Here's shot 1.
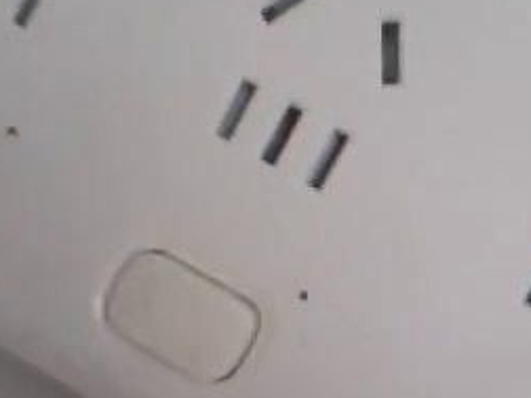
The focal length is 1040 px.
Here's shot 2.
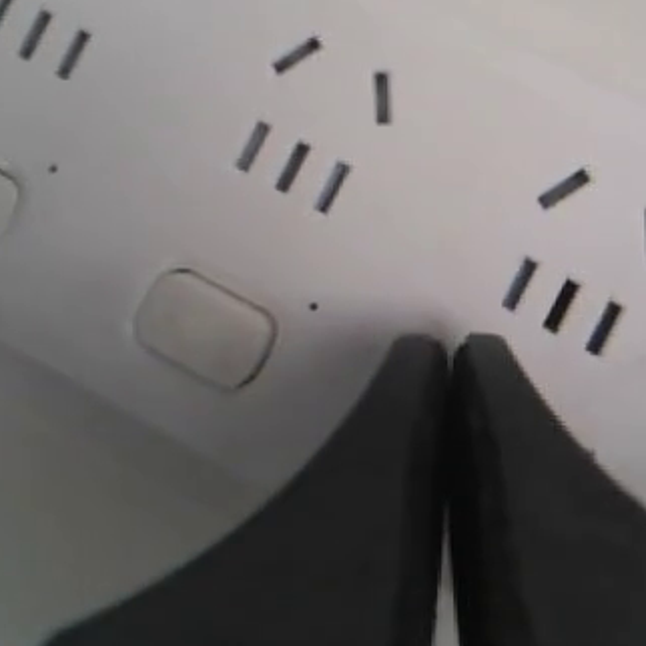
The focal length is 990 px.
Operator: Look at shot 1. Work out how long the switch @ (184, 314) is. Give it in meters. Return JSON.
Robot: {"value_m": 0.019}
